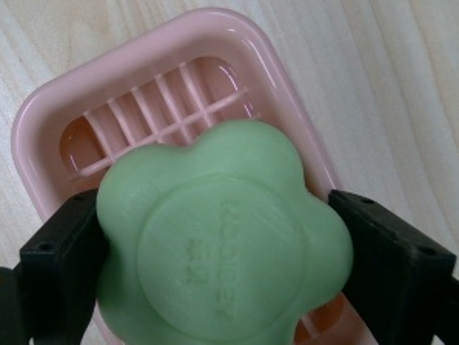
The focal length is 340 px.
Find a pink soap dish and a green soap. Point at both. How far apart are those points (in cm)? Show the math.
Pink soap dish: pixel (194, 76), depth: about 11.6 cm
Green soap: pixel (231, 257), depth: about 6.5 cm
Offset in the image plane: about 5.2 cm
Depth offset = 11.6 - 6.5 = 5.1 cm
Distance = sqrt(offset in the image plane^2 + depth offset^2) = sqrt(5.2^2 + 5.1^2) = 7.3 cm
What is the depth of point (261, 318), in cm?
6.6
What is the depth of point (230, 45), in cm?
9.8
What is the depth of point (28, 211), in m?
0.132
